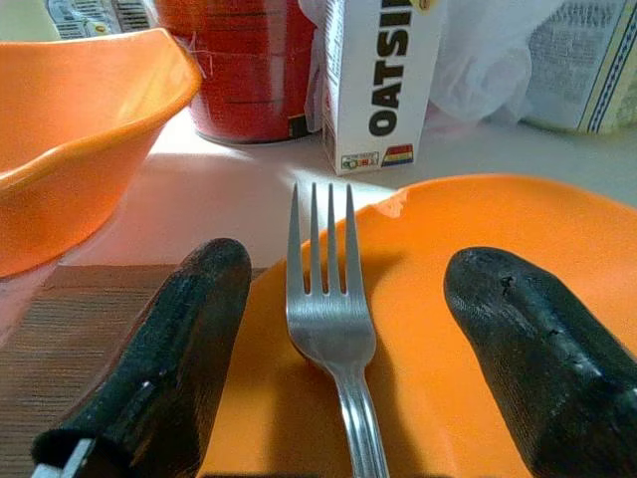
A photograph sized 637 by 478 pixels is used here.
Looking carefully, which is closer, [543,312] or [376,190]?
[543,312]

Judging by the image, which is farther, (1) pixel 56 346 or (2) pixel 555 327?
(1) pixel 56 346

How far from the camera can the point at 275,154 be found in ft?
0.77

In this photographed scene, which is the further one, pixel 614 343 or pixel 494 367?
pixel 494 367

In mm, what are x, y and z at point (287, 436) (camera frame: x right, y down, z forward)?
(-8, 49, 96)

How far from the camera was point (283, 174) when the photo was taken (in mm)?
215

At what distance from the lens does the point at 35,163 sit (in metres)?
0.09

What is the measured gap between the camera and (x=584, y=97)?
223 mm

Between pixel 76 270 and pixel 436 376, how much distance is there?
137 mm

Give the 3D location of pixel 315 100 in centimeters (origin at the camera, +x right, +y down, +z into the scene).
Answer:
(-0.2, -7.2, 22.1)

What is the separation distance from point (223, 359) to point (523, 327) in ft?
0.20

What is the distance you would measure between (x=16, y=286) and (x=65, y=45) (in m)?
0.14

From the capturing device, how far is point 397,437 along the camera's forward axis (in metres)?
0.10

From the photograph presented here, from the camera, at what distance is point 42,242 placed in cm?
14.4

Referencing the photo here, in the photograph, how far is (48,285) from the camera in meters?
0.15

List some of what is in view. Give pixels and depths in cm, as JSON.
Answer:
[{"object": "steel fork", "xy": [328, 318], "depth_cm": 11.8}, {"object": "Oatside carton", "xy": [383, 80], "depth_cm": 18.4}]

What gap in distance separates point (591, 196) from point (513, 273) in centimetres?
10.5

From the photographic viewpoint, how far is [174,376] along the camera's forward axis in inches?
2.36
